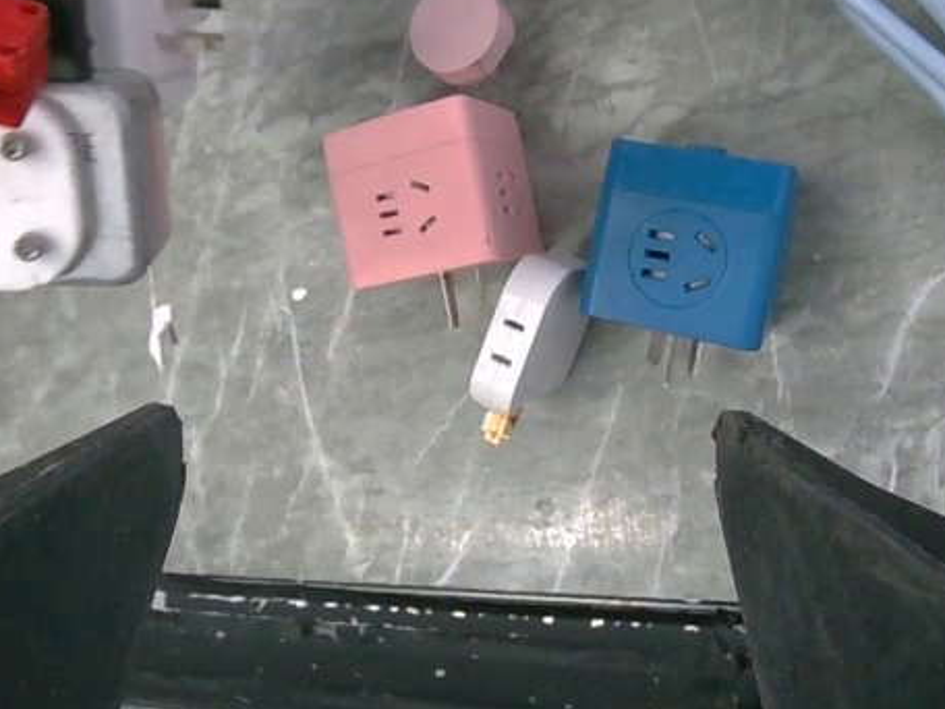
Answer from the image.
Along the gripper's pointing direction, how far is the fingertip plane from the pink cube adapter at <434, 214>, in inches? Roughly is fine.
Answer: About 6 in
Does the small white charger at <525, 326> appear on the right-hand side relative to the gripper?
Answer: Yes
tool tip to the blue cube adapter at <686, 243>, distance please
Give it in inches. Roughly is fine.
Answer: About 6 in
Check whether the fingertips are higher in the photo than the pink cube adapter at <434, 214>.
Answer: No
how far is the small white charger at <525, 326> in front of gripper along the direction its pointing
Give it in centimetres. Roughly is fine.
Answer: About 11 cm
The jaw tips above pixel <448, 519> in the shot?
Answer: Yes
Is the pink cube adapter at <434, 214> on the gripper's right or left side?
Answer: Left
